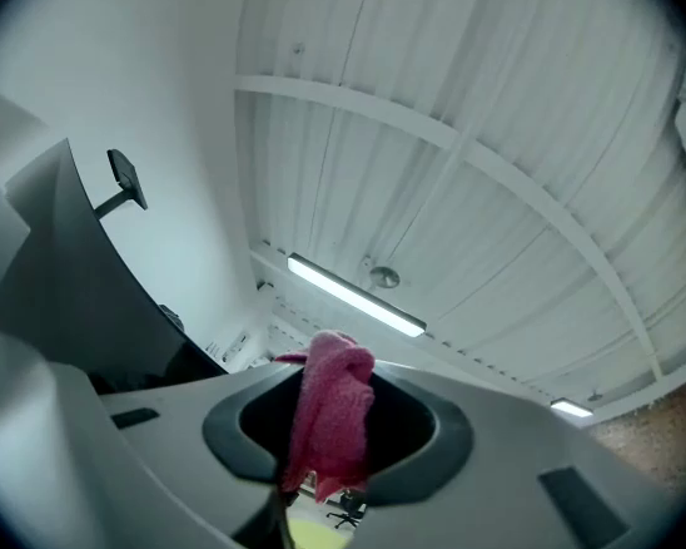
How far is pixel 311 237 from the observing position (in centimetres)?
181.6

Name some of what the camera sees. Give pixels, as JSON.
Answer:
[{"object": "TV", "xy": [53, 278]}, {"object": "pink cloth", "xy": [331, 420]}]

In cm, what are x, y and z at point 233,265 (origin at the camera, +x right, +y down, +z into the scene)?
(-124.6, -9.9, 196.5)

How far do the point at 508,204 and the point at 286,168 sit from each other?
5.282ft

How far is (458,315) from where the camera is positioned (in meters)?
1.555

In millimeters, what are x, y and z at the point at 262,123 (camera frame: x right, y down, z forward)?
(-639, -1201, 1181)

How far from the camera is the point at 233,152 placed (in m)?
1.219

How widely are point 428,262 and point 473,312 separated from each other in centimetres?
64.3

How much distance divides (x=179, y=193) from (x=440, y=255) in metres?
1.906

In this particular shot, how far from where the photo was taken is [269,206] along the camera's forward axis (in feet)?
5.837

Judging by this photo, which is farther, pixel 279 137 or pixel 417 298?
pixel 417 298

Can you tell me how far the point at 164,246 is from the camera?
106.8 centimetres

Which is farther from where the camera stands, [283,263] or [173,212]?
[283,263]

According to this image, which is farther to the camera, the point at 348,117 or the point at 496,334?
the point at 496,334

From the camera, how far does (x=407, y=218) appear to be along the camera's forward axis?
49.04 inches

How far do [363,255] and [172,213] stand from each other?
1.553 metres

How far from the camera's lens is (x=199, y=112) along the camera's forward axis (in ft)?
2.526

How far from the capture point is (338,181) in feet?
4.247
